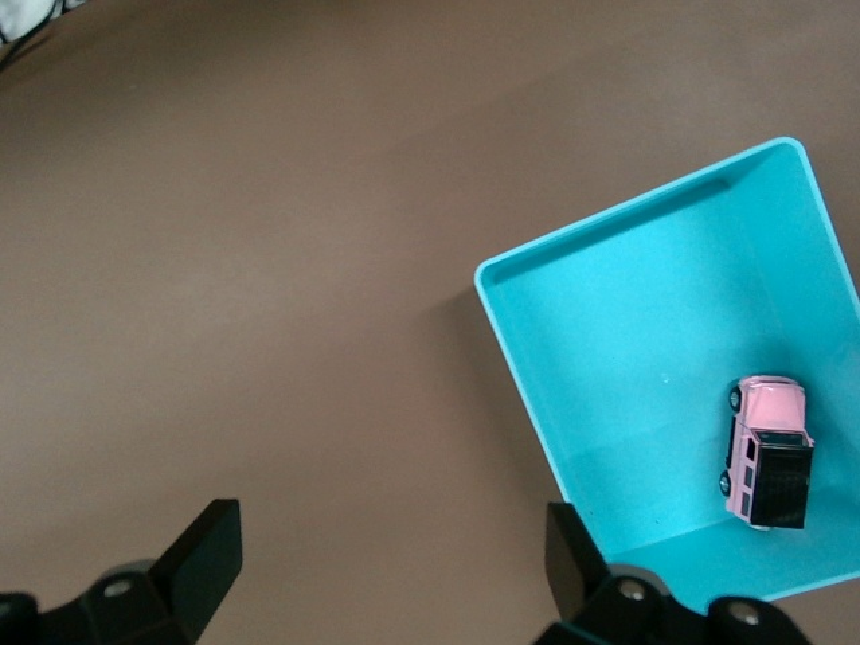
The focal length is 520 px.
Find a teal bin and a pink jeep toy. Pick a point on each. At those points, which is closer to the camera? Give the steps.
Teal bin: pixel (632, 315), depth: about 47.9 cm
Pink jeep toy: pixel (769, 462), depth: about 42.6 cm
Comparison: 42.6 < 47.9
Answer: pink jeep toy
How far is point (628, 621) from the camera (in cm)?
9.5
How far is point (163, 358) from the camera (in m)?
0.537
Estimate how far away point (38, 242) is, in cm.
54.0
